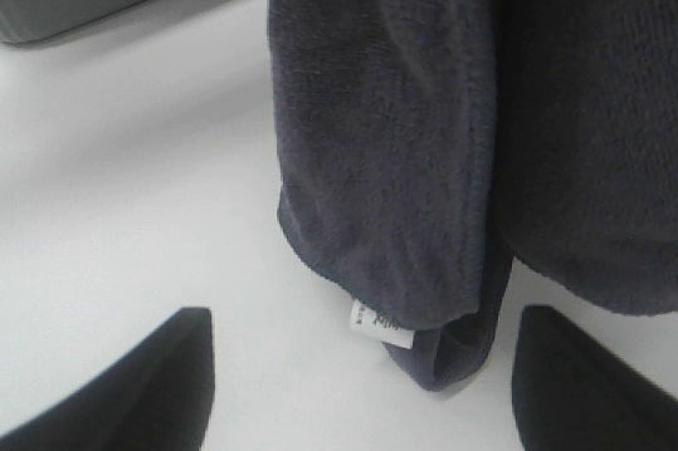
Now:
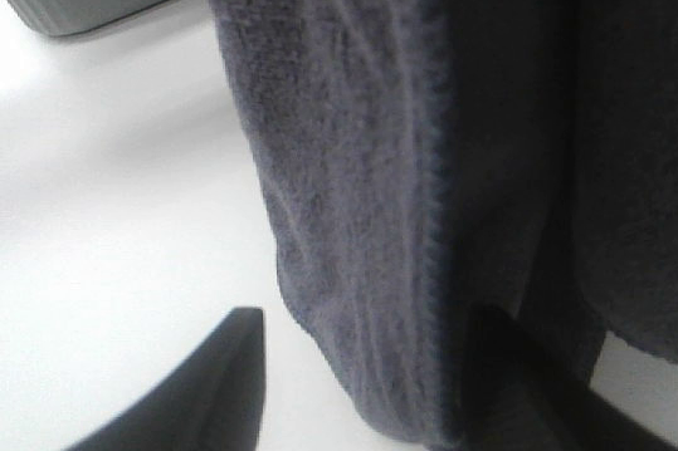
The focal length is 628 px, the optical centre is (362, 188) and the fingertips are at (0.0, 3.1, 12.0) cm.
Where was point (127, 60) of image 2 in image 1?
[88, 66]
